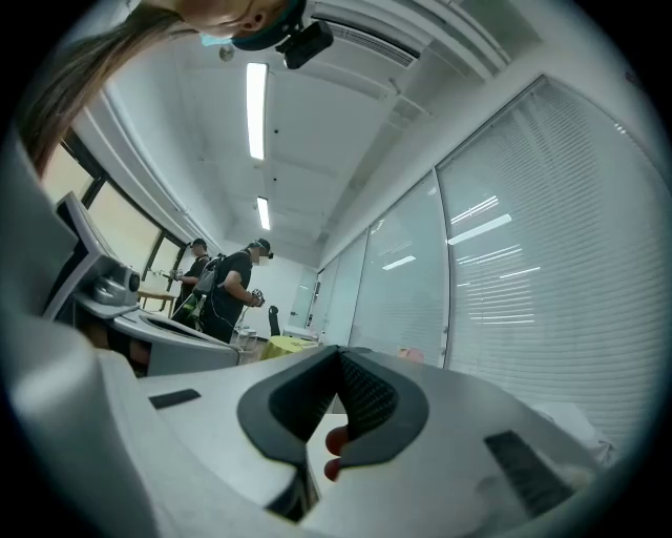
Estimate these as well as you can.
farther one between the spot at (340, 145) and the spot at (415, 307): spot at (340, 145)
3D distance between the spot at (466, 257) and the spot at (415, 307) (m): 0.4
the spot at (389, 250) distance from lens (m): 1.4
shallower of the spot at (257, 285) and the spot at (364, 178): spot at (364, 178)
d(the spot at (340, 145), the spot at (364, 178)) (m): 0.7
